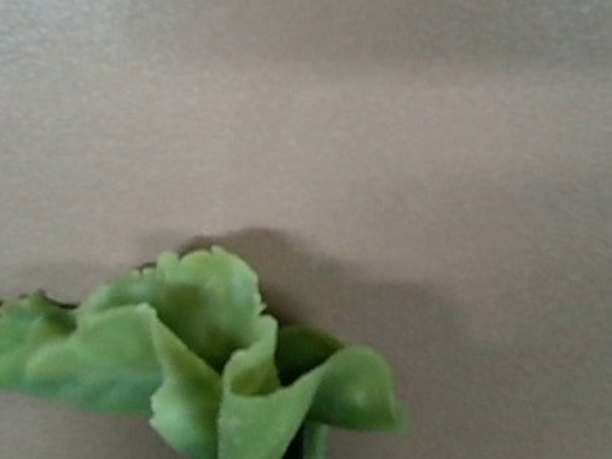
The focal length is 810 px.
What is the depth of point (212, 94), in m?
0.144
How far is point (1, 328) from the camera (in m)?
0.151
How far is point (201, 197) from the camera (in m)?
0.149
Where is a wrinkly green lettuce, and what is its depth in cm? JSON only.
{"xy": [180, 347], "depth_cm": 13.5}
